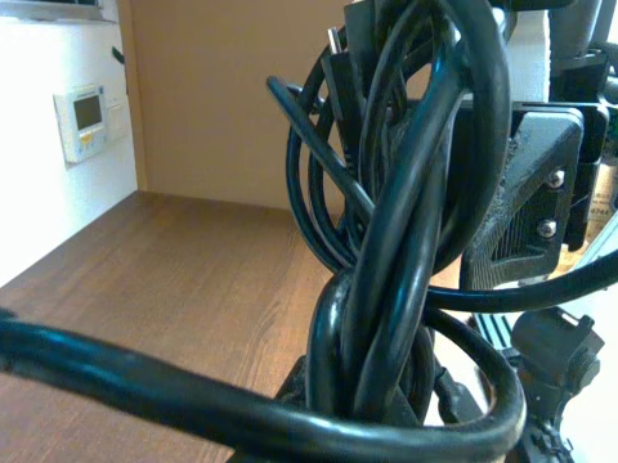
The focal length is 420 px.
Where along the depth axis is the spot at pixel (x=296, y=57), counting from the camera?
88.6 centimeters
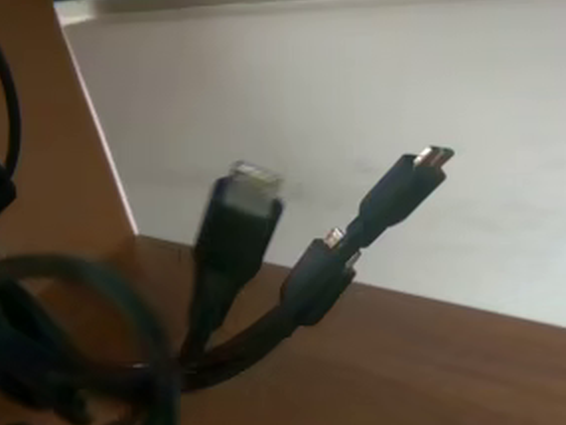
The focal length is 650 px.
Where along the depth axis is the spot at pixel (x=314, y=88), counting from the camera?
77.3 centimeters
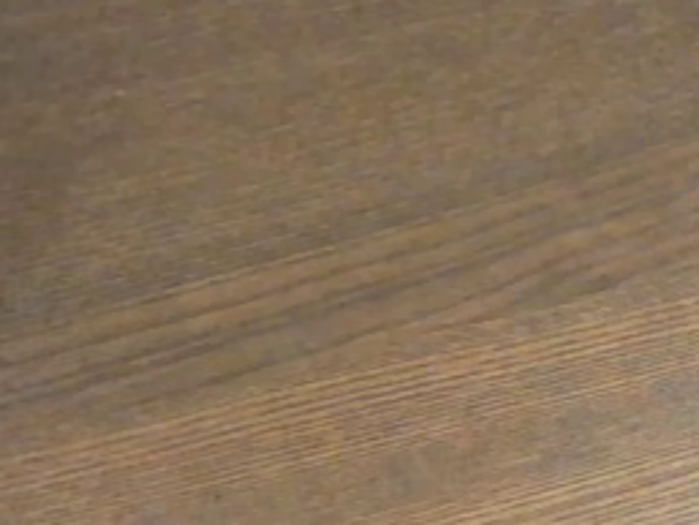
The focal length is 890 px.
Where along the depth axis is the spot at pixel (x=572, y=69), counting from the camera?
28.7 centimeters
